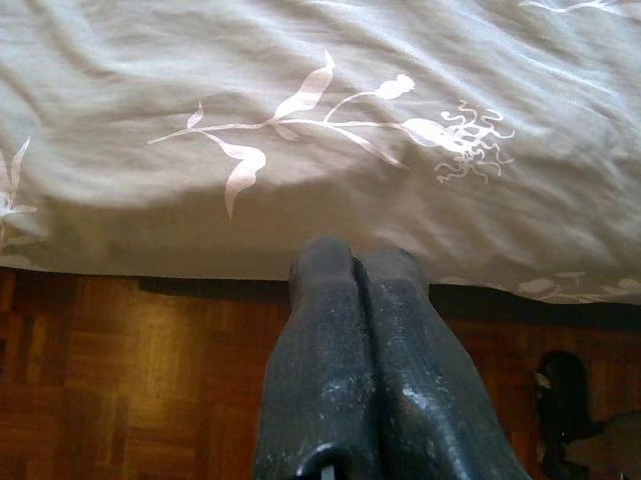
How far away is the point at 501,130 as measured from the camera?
273mm

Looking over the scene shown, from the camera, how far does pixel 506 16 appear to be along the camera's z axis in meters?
0.284

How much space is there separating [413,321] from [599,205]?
0.282 m

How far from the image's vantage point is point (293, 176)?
0.283 meters

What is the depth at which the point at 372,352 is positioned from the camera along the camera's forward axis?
0.204 ft

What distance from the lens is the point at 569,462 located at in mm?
634

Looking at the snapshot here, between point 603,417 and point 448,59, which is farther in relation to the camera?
point 603,417

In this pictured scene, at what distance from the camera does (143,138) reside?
0.300 metres

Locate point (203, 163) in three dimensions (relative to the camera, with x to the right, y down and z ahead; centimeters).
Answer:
(-8.6, -5.6, 29.2)

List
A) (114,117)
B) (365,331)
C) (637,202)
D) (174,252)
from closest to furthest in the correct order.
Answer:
(365,331), (637,202), (114,117), (174,252)

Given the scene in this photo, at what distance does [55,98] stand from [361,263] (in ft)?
1.088

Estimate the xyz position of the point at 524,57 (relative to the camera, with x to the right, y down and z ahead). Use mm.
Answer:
(141, -128, 278)

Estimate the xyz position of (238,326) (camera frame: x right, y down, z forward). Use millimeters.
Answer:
(-151, 155, 734)

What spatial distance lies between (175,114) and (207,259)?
119 mm

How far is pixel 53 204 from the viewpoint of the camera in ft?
1.028

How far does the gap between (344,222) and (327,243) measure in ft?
0.663

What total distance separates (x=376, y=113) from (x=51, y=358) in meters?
0.801

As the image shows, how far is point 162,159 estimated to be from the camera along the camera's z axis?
0.297 meters

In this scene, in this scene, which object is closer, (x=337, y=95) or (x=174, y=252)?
(x=337, y=95)

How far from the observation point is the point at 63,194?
309mm

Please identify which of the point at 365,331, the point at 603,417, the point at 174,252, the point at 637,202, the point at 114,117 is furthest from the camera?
the point at 603,417

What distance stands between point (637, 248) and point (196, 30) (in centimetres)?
36.3
